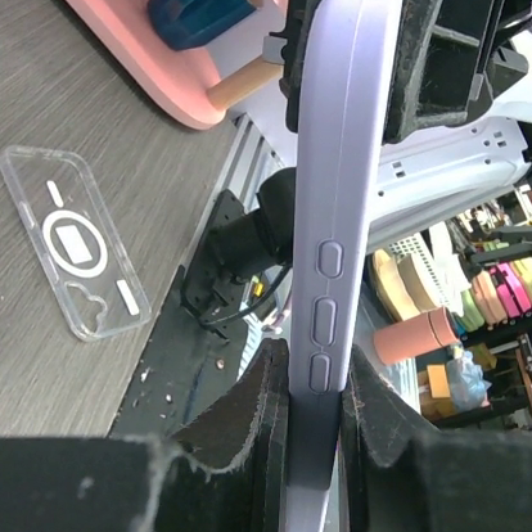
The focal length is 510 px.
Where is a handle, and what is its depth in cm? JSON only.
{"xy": [234, 88], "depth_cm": 60.8}
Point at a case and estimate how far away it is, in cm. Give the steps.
Location: (52, 184)
Edges: (35, 148), (116, 332)
Apparent span = √((116 - 35)² + (332 - 148)²) = 201 px
True span ≈ 15.3 cm
Depth = focal length × true span / apparent span = 510 × 15.3 / 201 = 38.8 cm
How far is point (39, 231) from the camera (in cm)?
35.1
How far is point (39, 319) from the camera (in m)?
0.333
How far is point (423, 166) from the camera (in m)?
0.483
